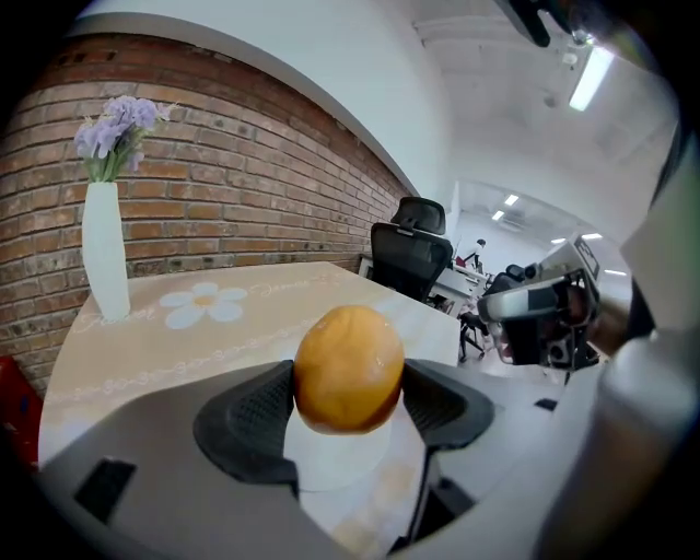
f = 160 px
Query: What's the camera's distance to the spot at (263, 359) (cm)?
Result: 19.7 cm
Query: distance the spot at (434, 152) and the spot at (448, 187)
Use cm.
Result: 93.0 cm
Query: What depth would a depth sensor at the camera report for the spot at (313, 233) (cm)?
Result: 84.4 cm
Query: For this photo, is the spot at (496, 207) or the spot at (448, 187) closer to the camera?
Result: the spot at (448, 187)
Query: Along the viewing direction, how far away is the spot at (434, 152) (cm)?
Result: 152.3 cm
